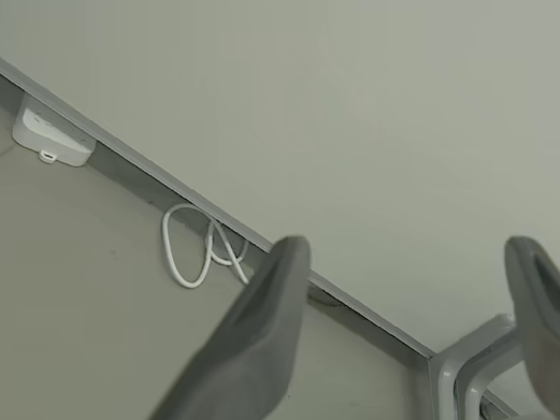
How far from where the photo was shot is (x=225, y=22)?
0.65 metres

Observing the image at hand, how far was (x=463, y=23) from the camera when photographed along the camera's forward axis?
585 millimetres

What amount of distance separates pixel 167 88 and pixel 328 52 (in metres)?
0.21

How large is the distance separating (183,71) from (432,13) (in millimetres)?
312

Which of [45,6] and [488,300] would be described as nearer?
[45,6]

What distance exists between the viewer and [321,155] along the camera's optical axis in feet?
2.38

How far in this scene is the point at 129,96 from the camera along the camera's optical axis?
28.79 inches

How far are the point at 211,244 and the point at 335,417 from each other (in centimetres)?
32.8

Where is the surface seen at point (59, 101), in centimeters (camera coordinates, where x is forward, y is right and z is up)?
(75.6, -27.1, 13.8)

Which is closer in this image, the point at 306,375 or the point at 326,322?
the point at 306,375

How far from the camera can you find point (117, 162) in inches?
33.96

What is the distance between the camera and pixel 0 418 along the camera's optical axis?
0.56 meters

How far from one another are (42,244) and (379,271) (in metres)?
0.45

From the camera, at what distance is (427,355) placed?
36.49 inches

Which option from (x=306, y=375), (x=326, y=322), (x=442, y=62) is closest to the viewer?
(x=442, y=62)

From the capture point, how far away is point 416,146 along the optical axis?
689 millimetres

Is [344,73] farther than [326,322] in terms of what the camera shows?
No

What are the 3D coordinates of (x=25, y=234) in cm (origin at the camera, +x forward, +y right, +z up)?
(70.3, -28.9, -2.9)

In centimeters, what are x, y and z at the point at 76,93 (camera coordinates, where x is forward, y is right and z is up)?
(74.5, -24.7, 14.7)

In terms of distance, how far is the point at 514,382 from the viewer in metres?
0.92

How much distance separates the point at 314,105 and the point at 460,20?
0.692ft

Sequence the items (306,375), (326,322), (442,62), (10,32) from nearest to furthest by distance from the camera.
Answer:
(442,62), (10,32), (306,375), (326,322)

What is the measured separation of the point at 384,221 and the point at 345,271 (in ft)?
0.38
